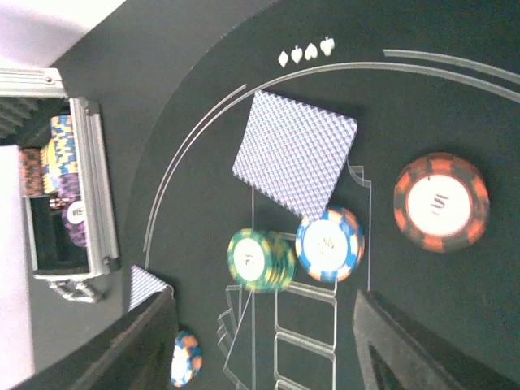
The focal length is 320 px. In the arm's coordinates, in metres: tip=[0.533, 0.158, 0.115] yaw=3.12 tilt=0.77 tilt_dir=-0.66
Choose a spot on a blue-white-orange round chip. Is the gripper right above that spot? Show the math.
Blue-white-orange round chip: pixel (327, 241)
Where the gripper would land: (378, 252)
Gap right in the picture ≈ -0.026 m
Gap up in the picture ≈ 0.004 m
Picture right, in the arm's axes = (cos(yaw), sin(yaw)) = (cos(3.12), sin(3.12)) = (-1.000, 0.022)
Picture up, in the arm's axes = (-sin(yaw), cos(yaw)) = (-0.022, -1.000)
Move = gap right × picture right + gap up × picture up = -0.026 × (-1.000, 0.022) + 0.004 × (-0.022, -1.000) = (0.026, -0.005) m
Target = tip + move = (0.533, 0.158) + (0.026, -0.005) = (0.559, 0.153) m
Distance to move = √(0.026² + (-0.005)²) = 0.026 m
Lined up (within 0.02 m)? 0.026 ≥ 0.02, so no
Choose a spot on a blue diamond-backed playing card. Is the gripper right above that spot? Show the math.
Blue diamond-backed playing card: pixel (296, 142)
Where the gripper would land: (378, 252)
Gap right in the picture ≈ -0.049 m
Gap up in the picture ≈ 0.064 m
Picture right, in the arm's axes = (cos(yaw), sin(yaw)) = (cos(3.12), sin(3.12)) = (-1.000, 0.022)
Picture up, in the arm's axes = (-sin(yaw), cos(yaw)) = (-0.022, -1.000)
Move = gap right × picture right + gap up × picture up = -0.049 × (-1.000, 0.022) + 0.064 × (-0.022, -1.000) = (0.048, -0.065) m
Target = tip + move = (0.533, 0.158) + (0.048, -0.065) = (0.581, 0.093) m
Distance to move = √(0.048² + (-0.065)²) = 0.081 m
Lined up (within 0.02 m)? 0.081 ≥ 0.02, so no
